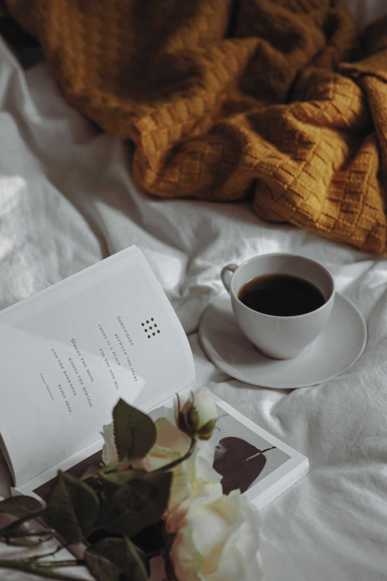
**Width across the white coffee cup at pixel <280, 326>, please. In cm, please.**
9.4 cm

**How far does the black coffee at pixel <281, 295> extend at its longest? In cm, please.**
8.1 cm

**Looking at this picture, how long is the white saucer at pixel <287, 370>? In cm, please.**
15.3 cm

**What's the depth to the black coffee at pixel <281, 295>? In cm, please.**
75.1 cm

